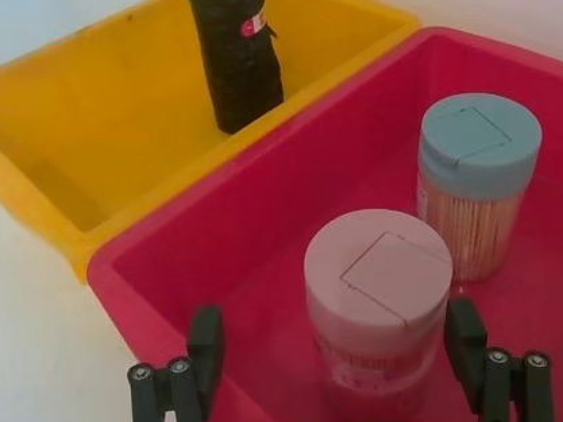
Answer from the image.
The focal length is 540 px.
Give a pixel on a pink-lidded jar, and its distance along the optical axis in centimeters. (Use 'null' if it's out of view.)
Answer:
(377, 293), 17.1 centimeters
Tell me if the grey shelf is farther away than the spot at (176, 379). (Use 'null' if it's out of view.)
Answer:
null
